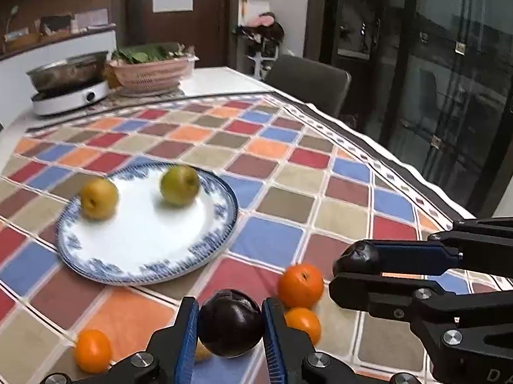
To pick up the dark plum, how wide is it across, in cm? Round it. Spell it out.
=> Three centimetres
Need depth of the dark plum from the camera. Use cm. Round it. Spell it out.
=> Eleven centimetres
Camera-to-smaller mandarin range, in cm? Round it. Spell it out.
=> Nineteen centimetres
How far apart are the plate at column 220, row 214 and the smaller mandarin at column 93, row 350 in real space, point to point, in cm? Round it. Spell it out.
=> Twenty centimetres
